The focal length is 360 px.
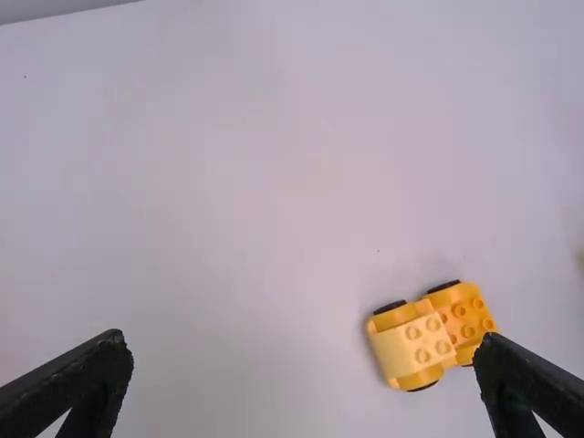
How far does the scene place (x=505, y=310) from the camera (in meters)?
0.29

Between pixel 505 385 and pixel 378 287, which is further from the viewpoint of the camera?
pixel 378 287

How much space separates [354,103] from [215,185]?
0.15 meters

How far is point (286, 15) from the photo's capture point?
0.37 metres

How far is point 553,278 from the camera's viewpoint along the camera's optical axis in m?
0.30

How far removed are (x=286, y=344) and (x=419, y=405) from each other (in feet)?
0.36

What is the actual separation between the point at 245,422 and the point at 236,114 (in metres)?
0.26

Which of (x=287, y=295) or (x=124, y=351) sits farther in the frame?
(x=287, y=295)

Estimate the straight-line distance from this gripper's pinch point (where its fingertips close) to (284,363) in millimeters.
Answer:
189

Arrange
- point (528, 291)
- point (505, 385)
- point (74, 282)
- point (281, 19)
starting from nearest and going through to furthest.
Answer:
point (505, 385), point (74, 282), point (528, 291), point (281, 19)

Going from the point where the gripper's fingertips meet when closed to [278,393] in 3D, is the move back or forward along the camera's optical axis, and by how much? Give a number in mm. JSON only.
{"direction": "forward", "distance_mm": 167}

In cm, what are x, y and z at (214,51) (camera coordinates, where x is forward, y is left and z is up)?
(35.3, 8.5, 17.0)

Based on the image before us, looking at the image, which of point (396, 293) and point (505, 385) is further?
point (396, 293)

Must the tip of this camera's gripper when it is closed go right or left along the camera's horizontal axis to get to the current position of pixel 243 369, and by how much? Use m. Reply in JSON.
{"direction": "left", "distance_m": 0.043}

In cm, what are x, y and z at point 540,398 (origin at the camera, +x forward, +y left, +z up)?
(7.0, -4.8, -3.5)

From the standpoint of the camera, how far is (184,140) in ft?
1.05

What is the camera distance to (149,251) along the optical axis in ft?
0.94

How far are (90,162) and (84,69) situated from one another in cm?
10.1

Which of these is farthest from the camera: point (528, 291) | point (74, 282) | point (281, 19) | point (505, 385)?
point (281, 19)

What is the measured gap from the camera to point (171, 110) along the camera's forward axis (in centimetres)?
32.8

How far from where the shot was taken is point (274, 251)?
0.967ft

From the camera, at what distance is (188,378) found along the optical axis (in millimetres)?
261

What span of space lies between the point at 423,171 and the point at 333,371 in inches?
7.57

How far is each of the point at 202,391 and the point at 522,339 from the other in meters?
0.26

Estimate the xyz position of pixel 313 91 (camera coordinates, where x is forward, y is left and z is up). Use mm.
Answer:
(346, -13, 127)

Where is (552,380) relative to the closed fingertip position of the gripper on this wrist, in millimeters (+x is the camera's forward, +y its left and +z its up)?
(-27, -48, 4)

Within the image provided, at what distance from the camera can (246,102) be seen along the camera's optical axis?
33.7cm
